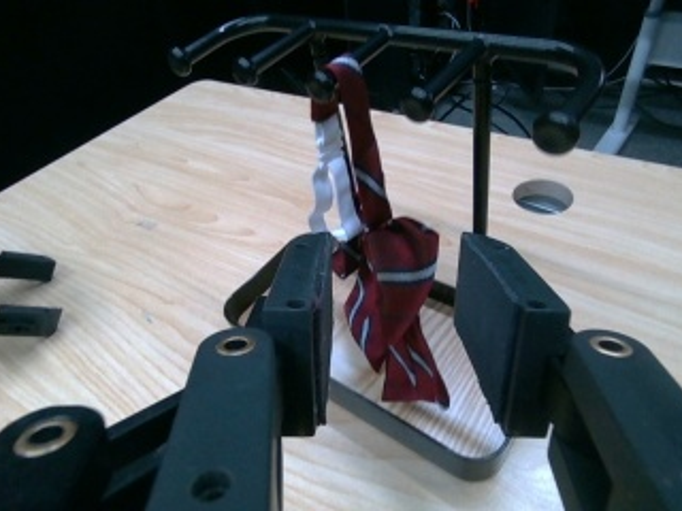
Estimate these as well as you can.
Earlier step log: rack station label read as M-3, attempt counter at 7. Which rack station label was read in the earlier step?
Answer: The rack station label was read as M-3.
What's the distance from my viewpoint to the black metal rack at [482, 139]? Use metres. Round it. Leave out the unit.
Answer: 0.21
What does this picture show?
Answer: A robot gripper's two dark jaws are in front of a black rack on a wooden table, with a dark red striped bow tie hanging from one of the rack's pegs.
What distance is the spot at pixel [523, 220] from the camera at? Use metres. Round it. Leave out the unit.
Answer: 0.38
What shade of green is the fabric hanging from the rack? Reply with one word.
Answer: Maroon
